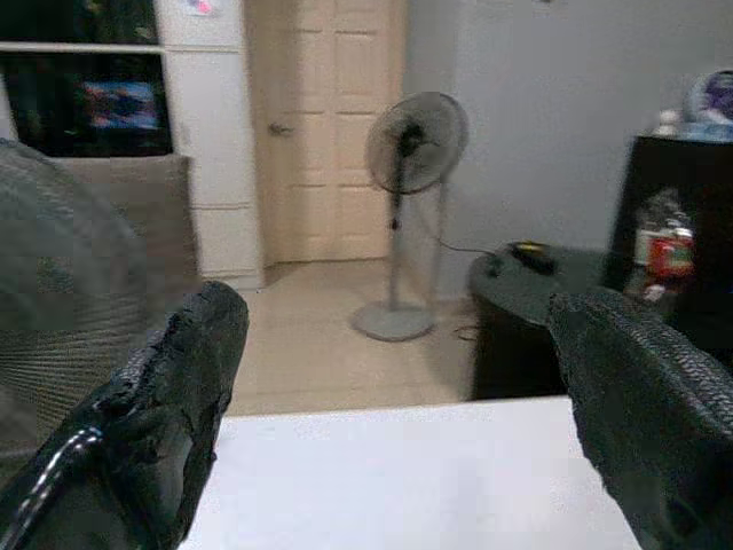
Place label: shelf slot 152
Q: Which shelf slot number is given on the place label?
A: Slot 152
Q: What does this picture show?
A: A blurry indoor room seen past two dark gripper fingers over a white surface, with a standing fan in front of a closed door and wall.
Q: Which is closer to where the photo was taken from, the point located at (659,248) or the spot at (194,354)? Answer in a sentence.
A: From the camera's viewpoint, the closer of the point located at (659,248) and the spot at (194,354) is the spot at (194,354).
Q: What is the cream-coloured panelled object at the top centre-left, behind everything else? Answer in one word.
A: Door
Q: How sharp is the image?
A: Rather blurry
